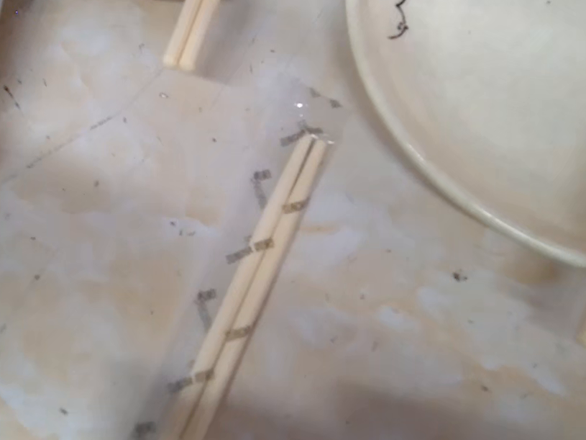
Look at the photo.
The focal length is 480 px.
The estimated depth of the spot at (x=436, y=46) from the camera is 18 cm.
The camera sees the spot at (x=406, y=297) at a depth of 16 cm.
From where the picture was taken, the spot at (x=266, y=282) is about 15 cm away.
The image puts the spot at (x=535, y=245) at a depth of 14 cm.
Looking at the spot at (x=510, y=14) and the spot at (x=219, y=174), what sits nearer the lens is the spot at (x=219, y=174).
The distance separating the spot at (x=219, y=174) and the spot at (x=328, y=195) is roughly 3 cm.
